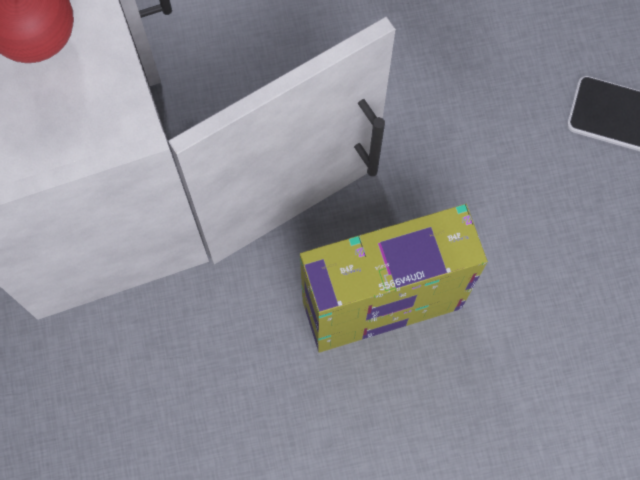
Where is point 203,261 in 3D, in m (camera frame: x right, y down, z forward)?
(-0.128, 0.024, 1.225)

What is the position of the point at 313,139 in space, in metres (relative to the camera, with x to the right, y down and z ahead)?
(-0.006, -0.095, 1.057)

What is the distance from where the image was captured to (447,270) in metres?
1.025

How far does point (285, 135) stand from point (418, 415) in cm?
36.0

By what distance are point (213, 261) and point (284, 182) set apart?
5.92 inches

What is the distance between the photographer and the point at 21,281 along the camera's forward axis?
3.536ft

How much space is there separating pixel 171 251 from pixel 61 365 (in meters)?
0.181

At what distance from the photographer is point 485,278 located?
4.028 feet

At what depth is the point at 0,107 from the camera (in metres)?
0.912

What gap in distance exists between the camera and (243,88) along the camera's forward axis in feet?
4.235

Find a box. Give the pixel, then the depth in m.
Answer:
[391,277], 1.023 m

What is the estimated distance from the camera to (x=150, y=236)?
3.562 feet

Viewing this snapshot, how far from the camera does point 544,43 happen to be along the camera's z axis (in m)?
1.308

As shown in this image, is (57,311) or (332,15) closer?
(57,311)

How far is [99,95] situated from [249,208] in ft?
0.836

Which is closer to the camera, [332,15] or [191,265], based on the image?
[191,265]

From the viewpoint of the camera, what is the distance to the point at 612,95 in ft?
4.201

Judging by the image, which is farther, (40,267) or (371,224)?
(371,224)
